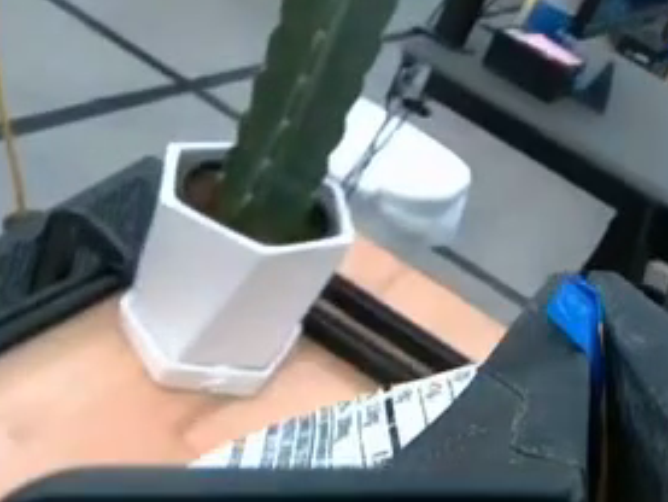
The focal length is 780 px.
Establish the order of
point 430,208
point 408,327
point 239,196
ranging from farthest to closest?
point 430,208, point 408,327, point 239,196

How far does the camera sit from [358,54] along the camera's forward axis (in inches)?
20.03

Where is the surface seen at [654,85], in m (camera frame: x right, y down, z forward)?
(0.545, -0.282, 1.249)

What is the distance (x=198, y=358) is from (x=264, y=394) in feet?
0.205

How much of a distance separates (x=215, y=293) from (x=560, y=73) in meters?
0.615

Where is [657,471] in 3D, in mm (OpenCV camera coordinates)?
(30, 21, 69)

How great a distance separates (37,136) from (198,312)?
6.537ft

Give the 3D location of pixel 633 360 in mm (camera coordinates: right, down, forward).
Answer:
(30, 11, 77)

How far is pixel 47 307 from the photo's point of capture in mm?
602

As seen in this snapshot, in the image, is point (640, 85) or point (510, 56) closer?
point (510, 56)

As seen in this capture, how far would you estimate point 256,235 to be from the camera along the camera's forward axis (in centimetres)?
55.9

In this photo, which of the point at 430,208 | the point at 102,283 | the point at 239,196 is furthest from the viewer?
the point at 430,208

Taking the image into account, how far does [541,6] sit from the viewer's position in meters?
1.160

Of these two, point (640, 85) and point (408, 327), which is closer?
point (408, 327)

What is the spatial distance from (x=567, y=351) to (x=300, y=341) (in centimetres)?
60.6

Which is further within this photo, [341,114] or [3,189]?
[3,189]

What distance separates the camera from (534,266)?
2573 millimetres

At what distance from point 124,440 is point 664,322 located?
19.97 inches

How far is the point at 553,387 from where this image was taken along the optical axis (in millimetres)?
72

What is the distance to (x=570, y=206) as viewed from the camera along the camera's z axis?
10.176ft

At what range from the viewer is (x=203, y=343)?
0.578 metres

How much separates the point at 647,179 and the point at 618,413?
2.908ft

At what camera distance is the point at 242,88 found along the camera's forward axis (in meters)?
3.098
